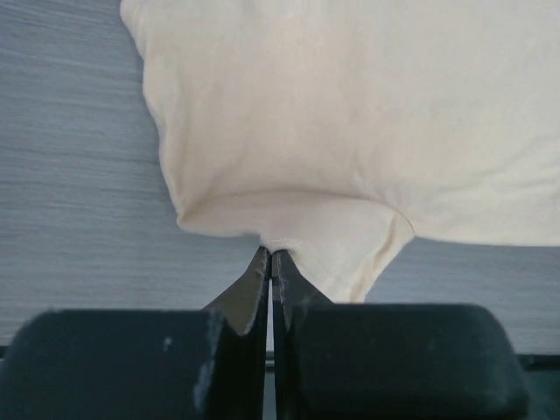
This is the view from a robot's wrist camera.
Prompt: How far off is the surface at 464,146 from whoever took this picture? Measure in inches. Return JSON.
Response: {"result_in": 13.1}

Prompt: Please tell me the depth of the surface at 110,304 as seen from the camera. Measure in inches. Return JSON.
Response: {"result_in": 11.3}

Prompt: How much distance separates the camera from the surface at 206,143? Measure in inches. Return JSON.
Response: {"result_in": 11.4}

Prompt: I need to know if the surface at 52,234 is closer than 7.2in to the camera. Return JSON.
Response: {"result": false}

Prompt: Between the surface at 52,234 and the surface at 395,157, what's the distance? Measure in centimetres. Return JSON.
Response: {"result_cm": 30.5}

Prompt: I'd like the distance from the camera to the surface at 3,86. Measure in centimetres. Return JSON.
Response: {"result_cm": 26.0}

